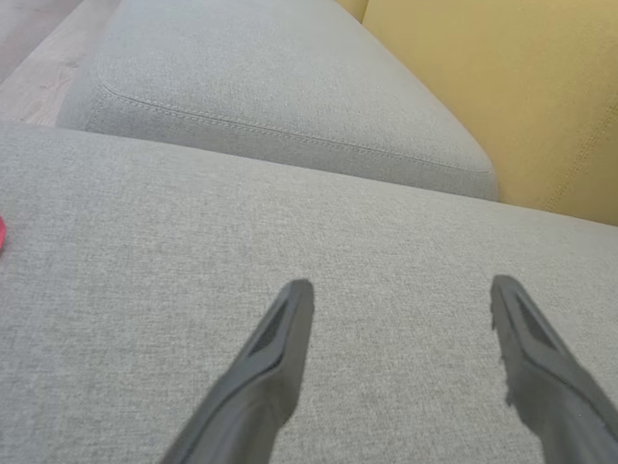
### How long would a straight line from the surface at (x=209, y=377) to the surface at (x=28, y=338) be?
6.6 cm

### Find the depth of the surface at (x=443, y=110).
76.9 cm

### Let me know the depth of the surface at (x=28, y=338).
18.3 cm

